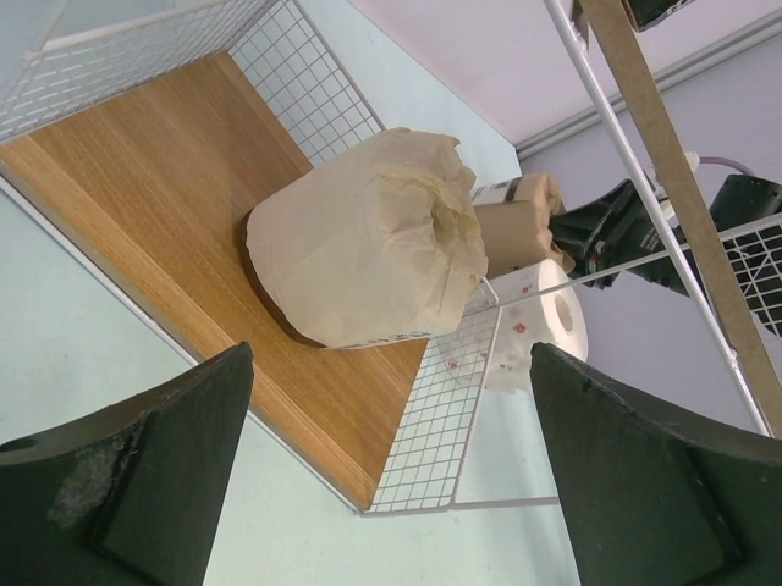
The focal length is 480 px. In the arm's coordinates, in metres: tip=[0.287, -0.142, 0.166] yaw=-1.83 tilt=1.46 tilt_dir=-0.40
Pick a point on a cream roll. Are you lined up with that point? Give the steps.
Cream roll: pixel (367, 244)
Going straight down, the gripper lands at: (161, 430)
Error right in the image ≈ 0.036 m
Error up in the image ≈ 0.083 m
Image right, in the arm's axes = (cos(yaw), sin(yaw)) = (cos(-1.83), sin(-1.83)) = (-0.256, -0.967)
Image up, in the arm's axes = (-sin(yaw), cos(yaw)) = (0.967, -0.256)
Move = error right · image right + error up · image up = 0.036 · (-0.256, -0.967) + 0.083 · (0.967, -0.256) = (0.071, -0.056) m
Target = tip + move = (0.287, -0.142) + (0.071, -0.056) = (0.358, -0.198) m
Distance to move = √(0.071² + (-0.056)²) = 0.090 m
Lined up (within 0.02 m)? 0.090 ≥ 0.02, so no
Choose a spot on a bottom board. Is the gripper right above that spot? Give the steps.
Bottom board: pixel (147, 171)
Going straight down, the gripper lands at: (161, 430)
Error right in the image ≈ -0.043 m
Error up in the image ≈ 0.136 m
Image right, in the arm's axes = (cos(yaw), sin(yaw)) = (cos(-1.83), sin(-1.83)) = (-0.256, -0.967)
Image up, in the arm's axes = (-sin(yaw), cos(yaw)) = (0.967, -0.256)
Move = error right · image right + error up · image up = -0.043 · (-0.256, -0.967) + 0.136 · (0.967, -0.256) = (0.143, 0.007) m
Target = tip + move = (0.287, -0.142) + (0.143, 0.007) = (0.430, -0.135) m
Distance to move = √(0.143² + 0.007²) = 0.143 m
Lined up (within 0.02 m)? 0.143 ≥ 0.02, so no
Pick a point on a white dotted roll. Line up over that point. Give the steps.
White dotted roll: pixel (540, 332)
Going straight down, the gripper lands at: (161, 430)
Error right in the image ≈ 0.267 m
Error up in the image ≈ 0.120 m
Image right, in the arm's axes = (cos(yaw), sin(yaw)) = (cos(-1.83), sin(-1.83)) = (-0.256, -0.967)
Image up, in the arm's axes = (-sin(yaw), cos(yaw)) = (0.967, -0.256)
Move = error right · image right + error up · image up = 0.267 · (-0.256, -0.967) + 0.120 · (0.967, -0.256) = (0.048, -0.289) m
Target = tip + move = (0.287, -0.142) + (0.048, -0.289) = (0.335, -0.431) m
Distance to move = √(0.048² + (-0.289)²) = 0.293 m
Lined up to begin with (within 0.02 m)? 0.293 ≥ 0.02, so no
